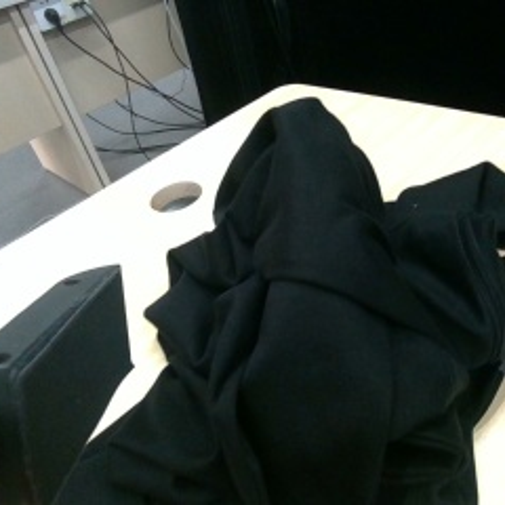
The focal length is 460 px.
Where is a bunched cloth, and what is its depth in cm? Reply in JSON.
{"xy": [329, 316], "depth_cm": 17.7}
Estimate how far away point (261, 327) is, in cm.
18.7
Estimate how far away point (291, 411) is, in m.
0.169
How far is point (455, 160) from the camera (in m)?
0.389
